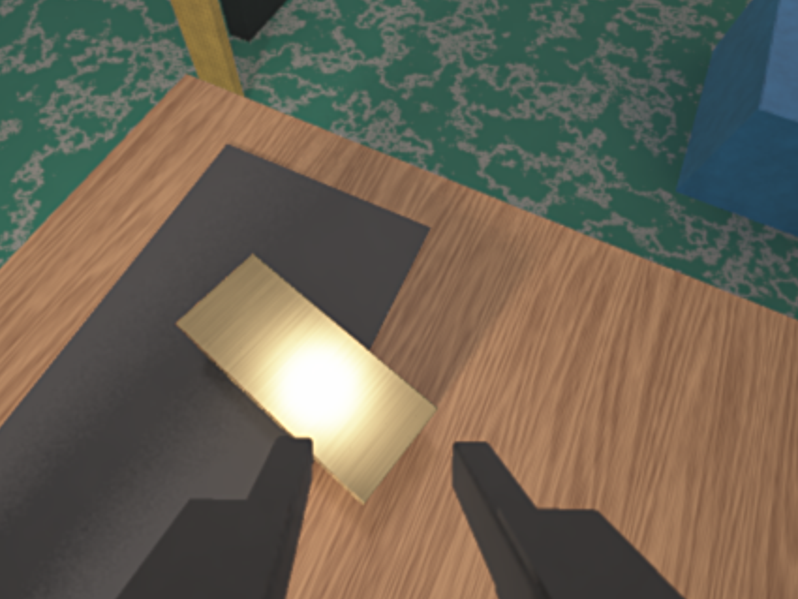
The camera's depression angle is 66°.
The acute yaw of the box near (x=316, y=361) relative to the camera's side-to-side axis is 39°.
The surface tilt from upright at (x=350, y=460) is 90°.
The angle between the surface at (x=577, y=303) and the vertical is 90°.
